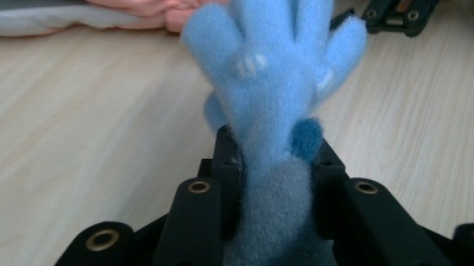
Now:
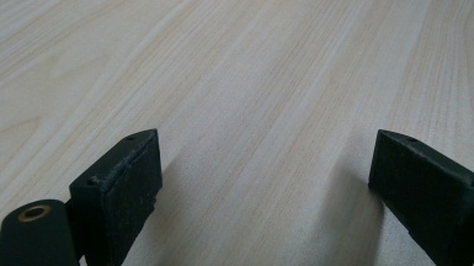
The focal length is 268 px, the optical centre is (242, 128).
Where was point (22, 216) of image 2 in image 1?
on the gripper
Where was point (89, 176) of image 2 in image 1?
on the gripper
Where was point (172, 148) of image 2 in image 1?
hidden
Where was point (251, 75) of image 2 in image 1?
hidden
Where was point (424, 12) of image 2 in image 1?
[343, 112]
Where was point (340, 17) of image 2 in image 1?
hidden
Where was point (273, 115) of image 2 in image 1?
hidden
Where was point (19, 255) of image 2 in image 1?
on the gripper
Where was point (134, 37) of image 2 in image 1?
[100, 142]
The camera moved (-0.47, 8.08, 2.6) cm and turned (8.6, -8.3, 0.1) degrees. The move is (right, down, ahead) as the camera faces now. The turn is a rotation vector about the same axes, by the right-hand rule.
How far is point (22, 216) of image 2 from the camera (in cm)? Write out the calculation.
Same point in image 1: it moves with the camera, so can't triangulate
Depth by eye ≈ 5.4 cm
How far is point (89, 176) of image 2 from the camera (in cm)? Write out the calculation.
Same point in image 1: it moves with the camera, so can't triangulate
Depth by eye ≈ 5.9 cm
